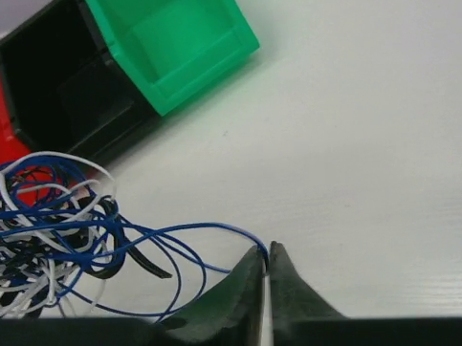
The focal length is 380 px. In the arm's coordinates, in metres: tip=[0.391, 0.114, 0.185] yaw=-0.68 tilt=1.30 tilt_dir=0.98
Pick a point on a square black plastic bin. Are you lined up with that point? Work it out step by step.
Square black plastic bin: at (73, 103)
Where the gripper would land if lowered vertically: (339, 308)
Error right in the image ≈ -0.303 m
Error up in the image ≈ 0.257 m
Image right, in the arm's axes = (cos(yaw), sin(yaw)) = (cos(-0.68), sin(-0.68)) = (0.778, -0.629)
Image up, in the arm's axes = (-sin(yaw), cos(yaw)) = (0.629, 0.778)
Move = error right · image right + error up · image up = -0.303 · (0.778, -0.629) + 0.257 · (0.629, 0.778) = (-0.074, 0.391) m
Goal = tip + move = (0.391, 0.114) + (-0.074, 0.391) = (0.317, 0.505) m
Length of the move = √((-0.074)² + 0.391²) = 0.398 m
Lined up (within 0.02 m)? 0.398 ≥ 0.02, so no
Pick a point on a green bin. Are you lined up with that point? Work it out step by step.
Green bin: at (175, 29)
Where the gripper would land if lowered vertically: (339, 308)
Error right in the image ≈ -0.163 m
Error up in the image ≈ 0.324 m
Image right, in the arm's axes = (cos(yaw), sin(yaw)) = (cos(-0.68), sin(-0.68)) = (0.778, -0.629)
Image up, in the arm's axes = (-sin(yaw), cos(yaw)) = (0.629, 0.778)
Move = error right · image right + error up · image up = -0.163 · (0.778, -0.629) + 0.324 · (0.629, 0.778) = (0.077, 0.355) m
Goal = tip + move = (0.391, 0.114) + (0.077, 0.355) = (0.468, 0.469) m
Length of the move = √(0.077² + 0.355²) = 0.363 m
Lined up (within 0.02 m)? 0.363 ≥ 0.02, so no
